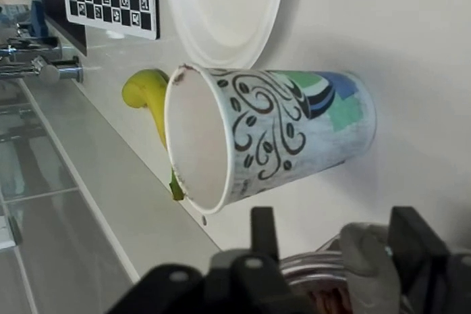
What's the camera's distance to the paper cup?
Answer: 10.1 in
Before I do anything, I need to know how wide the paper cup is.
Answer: 2.7 in
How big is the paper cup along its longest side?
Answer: 4.9 in
